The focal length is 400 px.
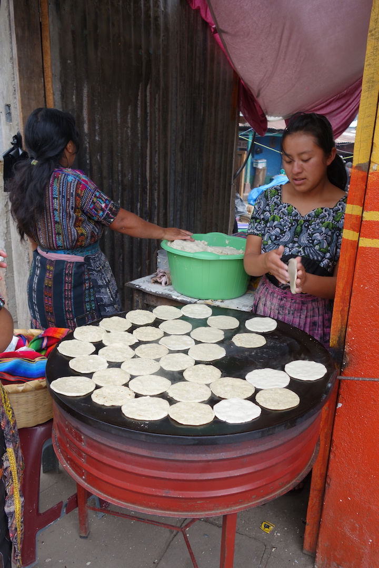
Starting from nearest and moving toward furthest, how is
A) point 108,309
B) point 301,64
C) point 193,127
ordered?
point 108,309 → point 301,64 → point 193,127

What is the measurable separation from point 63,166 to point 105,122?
4.11 feet

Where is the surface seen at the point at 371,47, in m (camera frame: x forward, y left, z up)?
(1.45, -0.66, 0.86)

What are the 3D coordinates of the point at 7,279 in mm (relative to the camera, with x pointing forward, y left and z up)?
(3637, 1659, 46)

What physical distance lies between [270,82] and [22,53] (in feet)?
7.28

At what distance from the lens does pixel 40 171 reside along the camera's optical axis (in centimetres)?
227

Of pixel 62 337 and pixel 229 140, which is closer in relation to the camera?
pixel 62 337

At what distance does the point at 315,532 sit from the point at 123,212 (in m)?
2.05

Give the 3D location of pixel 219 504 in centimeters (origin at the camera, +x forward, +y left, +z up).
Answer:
(121, -9, -67)

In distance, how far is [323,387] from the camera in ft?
4.64

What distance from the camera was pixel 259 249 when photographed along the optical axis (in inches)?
86.3

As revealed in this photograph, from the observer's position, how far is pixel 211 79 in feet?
15.6

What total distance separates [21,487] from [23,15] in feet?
9.66

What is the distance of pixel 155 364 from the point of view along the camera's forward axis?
5.26 ft

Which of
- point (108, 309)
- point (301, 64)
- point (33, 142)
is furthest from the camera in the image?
point (301, 64)

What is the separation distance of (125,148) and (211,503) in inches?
127

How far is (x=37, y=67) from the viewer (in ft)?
9.52

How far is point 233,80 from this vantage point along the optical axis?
5.11m

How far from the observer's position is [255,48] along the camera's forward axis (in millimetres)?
3336

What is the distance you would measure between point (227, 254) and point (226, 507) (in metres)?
1.55

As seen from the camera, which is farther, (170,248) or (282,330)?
(170,248)

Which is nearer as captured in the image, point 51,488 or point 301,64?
point 51,488

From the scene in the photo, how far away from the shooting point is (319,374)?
1.49 metres
